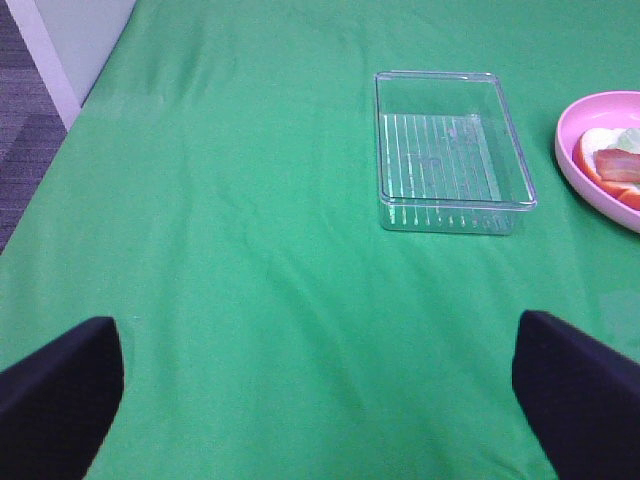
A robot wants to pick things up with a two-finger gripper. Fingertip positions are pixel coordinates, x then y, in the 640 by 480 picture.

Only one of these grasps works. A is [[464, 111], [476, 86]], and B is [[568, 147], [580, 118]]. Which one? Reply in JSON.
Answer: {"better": "A", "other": "misses"}

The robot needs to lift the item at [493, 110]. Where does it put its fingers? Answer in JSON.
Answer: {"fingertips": [[349, 204], [404, 178]]}

